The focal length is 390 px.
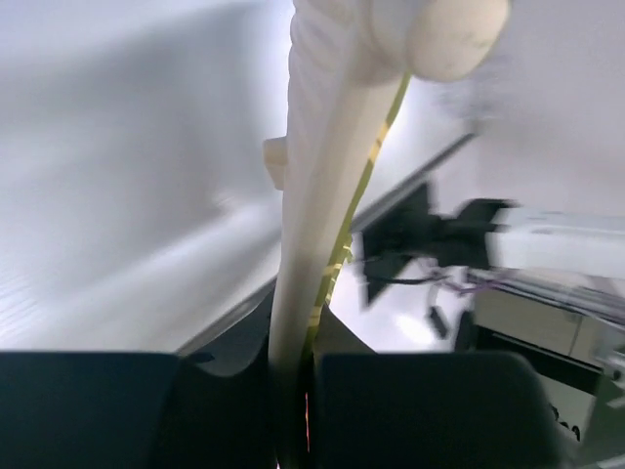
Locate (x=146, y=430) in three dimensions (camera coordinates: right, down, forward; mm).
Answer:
(-13, 15, 30)

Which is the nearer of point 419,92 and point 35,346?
point 35,346

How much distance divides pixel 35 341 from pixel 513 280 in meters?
0.82

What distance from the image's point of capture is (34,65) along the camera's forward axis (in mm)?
212

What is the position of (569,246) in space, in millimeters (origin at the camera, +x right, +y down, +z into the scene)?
(262, 9, 387)

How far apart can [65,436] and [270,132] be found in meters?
0.34

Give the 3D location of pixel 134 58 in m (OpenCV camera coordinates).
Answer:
(-0.117, -0.118, 0.250)

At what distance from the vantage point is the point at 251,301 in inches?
14.80

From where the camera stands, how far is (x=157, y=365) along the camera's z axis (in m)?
0.03

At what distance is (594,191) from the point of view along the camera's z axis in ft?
2.05

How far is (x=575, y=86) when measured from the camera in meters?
0.57

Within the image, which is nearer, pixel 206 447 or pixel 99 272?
pixel 206 447

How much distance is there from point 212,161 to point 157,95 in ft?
0.21

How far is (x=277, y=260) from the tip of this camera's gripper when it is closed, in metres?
0.24

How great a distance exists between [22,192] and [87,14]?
11.2 centimetres

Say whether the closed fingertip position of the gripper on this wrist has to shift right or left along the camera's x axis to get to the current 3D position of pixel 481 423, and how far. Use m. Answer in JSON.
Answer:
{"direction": "right", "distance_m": 0.019}

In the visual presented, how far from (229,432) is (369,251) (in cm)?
45.8

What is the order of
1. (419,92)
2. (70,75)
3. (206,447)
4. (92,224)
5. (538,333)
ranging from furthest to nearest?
(538,333)
(419,92)
(92,224)
(70,75)
(206,447)

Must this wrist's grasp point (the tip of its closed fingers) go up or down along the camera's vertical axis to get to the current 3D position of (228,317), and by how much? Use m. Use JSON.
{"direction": "down", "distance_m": 0.057}

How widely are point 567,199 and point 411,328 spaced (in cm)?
35.1

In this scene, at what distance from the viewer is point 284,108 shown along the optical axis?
1.167 feet

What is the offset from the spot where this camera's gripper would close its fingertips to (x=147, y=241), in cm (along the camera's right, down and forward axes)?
(-11.6, -1.4, 13.4)

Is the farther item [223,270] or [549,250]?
[549,250]

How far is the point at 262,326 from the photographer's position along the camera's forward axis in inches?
3.66

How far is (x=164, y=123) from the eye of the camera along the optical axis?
274mm

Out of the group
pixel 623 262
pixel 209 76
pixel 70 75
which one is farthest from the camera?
pixel 623 262

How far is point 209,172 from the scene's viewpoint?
310 mm
